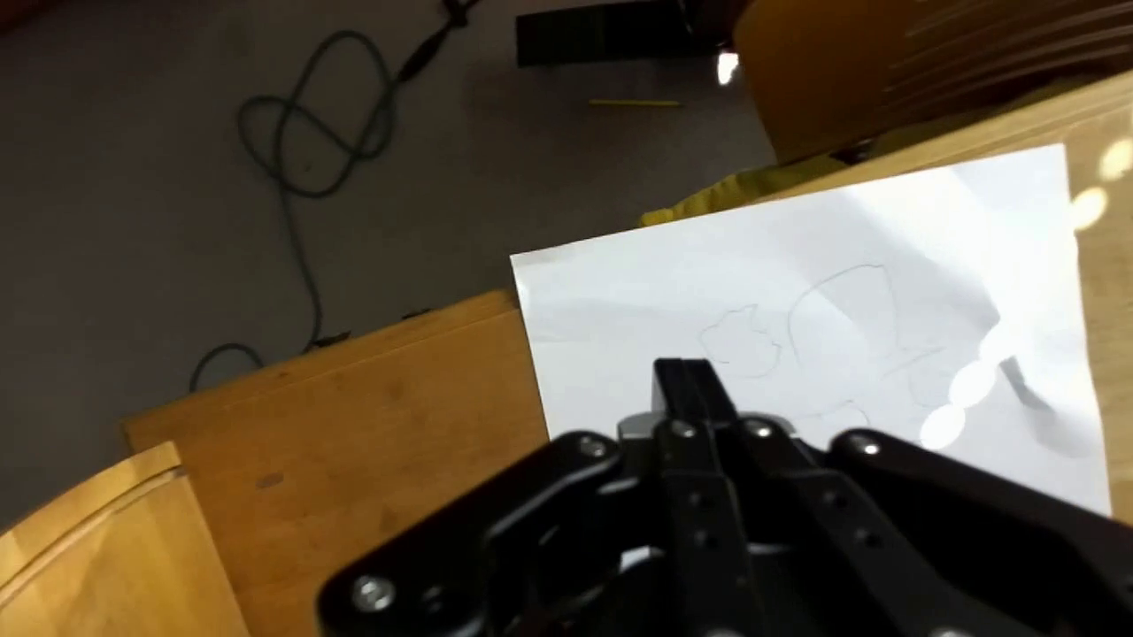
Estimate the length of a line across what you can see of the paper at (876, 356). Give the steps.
Actual span ≈ 28.2 cm
Opposite edges: (541, 401), (1085, 329)
Span in pixels = √((1085 - 541)² + (401 - 329)²) = 549 px
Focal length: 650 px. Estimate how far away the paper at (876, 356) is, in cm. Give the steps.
Depth = focal length × actual span / span in pixels = 650 × 28.2 / 549 = 33.4 cm
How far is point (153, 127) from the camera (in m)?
1.299
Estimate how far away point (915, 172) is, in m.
0.330
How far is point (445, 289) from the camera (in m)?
1.225
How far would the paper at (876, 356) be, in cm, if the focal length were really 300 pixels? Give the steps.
Depth = focal length × actual span / span in pixels = 300 × 28.2 / 549 = 15.4 cm
